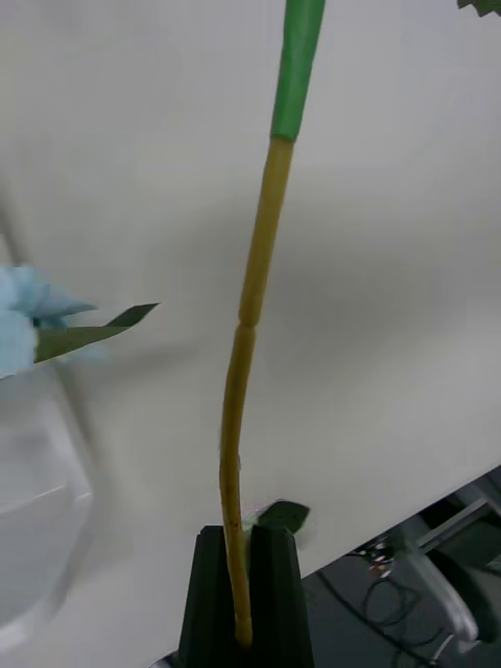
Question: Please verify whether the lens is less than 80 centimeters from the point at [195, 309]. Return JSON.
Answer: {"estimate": true}

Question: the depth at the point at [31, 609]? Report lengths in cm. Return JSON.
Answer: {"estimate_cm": 21.8}

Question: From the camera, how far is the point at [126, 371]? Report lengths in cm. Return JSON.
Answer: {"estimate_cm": 33.5}

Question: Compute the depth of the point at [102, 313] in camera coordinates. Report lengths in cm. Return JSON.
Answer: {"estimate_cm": 32.3}

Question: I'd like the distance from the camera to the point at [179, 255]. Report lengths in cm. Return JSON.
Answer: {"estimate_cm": 33.8}

